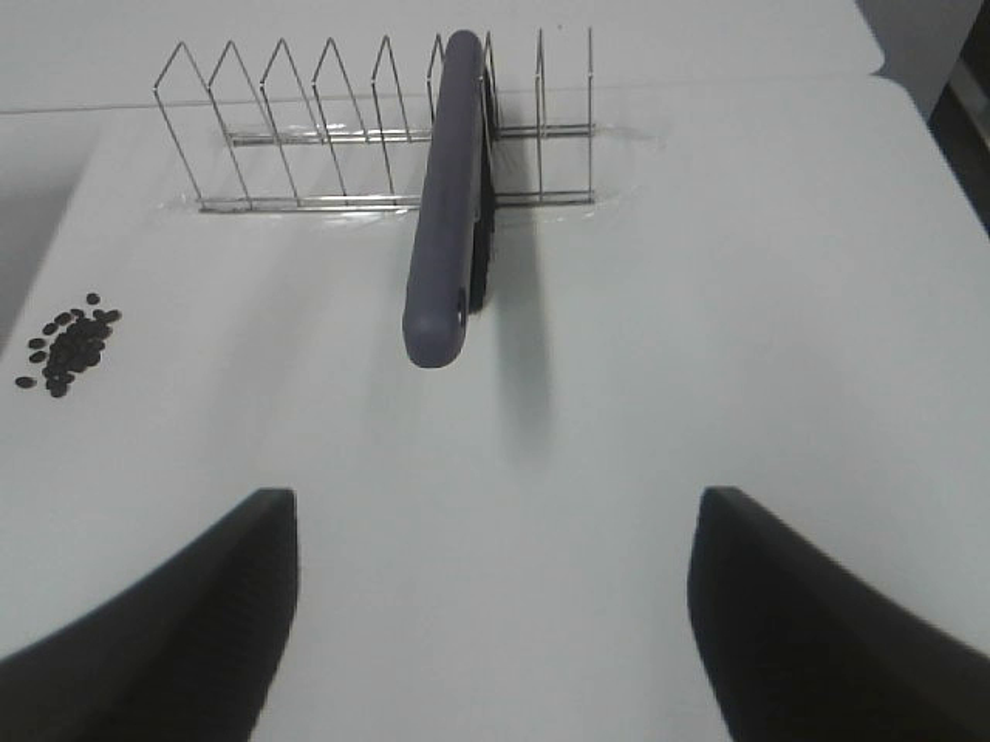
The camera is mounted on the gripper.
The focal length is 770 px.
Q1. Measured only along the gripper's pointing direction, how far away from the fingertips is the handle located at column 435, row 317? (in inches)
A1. Around 8.6 in.

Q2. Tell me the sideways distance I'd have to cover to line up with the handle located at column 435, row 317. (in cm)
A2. Left: 2.2 cm.

